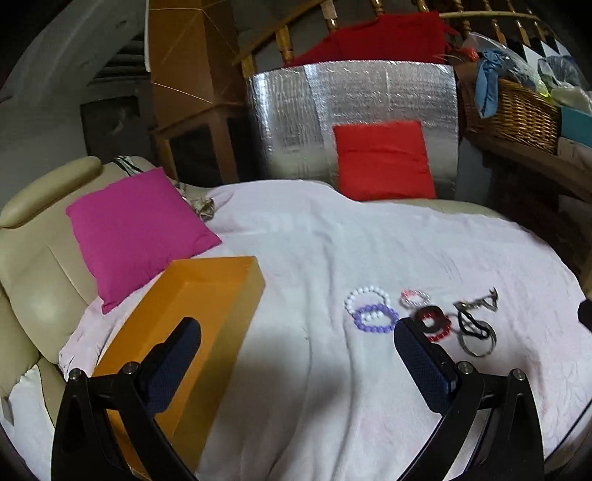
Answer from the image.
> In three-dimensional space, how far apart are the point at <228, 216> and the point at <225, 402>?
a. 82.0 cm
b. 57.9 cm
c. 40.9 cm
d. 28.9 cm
b
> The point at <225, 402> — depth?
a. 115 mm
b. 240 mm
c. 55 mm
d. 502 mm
b
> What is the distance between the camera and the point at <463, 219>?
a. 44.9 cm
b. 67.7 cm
a
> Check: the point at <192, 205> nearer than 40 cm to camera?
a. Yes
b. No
b
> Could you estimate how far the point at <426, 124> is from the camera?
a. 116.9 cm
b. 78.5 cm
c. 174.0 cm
b
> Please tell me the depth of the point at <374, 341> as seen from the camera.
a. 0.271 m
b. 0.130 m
a
